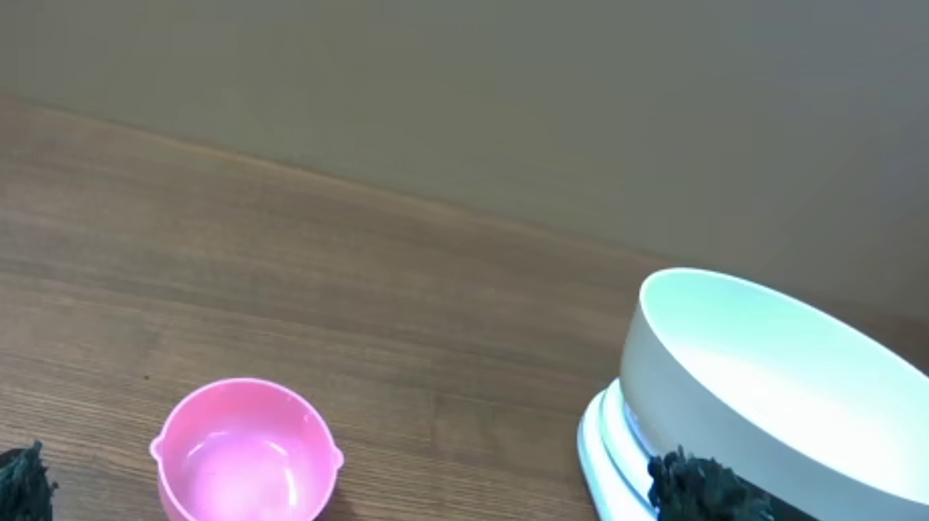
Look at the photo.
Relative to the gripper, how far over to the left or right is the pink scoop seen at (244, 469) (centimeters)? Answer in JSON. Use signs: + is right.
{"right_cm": -5.6}
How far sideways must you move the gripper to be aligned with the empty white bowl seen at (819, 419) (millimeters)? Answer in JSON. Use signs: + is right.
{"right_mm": 254}
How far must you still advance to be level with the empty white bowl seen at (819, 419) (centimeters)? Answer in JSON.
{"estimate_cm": 21.5}
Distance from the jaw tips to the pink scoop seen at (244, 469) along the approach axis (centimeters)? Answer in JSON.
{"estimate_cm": 15.3}
